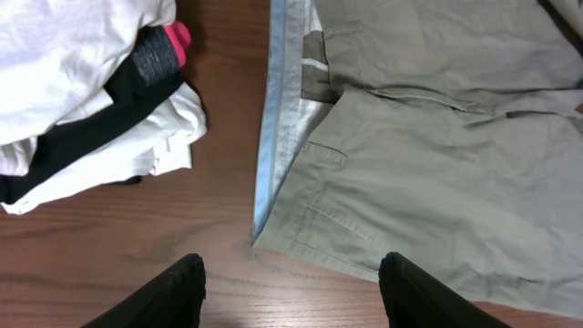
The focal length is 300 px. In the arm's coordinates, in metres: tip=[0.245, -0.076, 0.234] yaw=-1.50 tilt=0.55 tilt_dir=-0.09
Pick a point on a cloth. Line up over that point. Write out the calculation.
Cloth: at (150, 149)
Where the gripper would land: (271, 212)
Gap right in the picture ≈ -0.123 m
Gap up in the picture ≈ 0.064 m
Picture right, in the arm's axes = (cos(yaw), sin(yaw)) = (cos(-1.50), sin(-1.50)) = (0.071, -0.997)
Picture up, in the arm's axes = (-sin(yaw), cos(yaw)) = (0.997, 0.071)
Move = gap right × picture right + gap up × picture up = -0.123 × (0.071, -0.997) + 0.064 × (0.997, 0.071) = (0.055, 0.127) m
Target = tip + move = (0.245, -0.076) + (0.055, 0.127) = (0.300, 0.051) m
Distance to move = √(0.055² + 0.127²) = 0.138 m
Lined up already (within 0.02 m)? 0.138 ≥ 0.02, so no
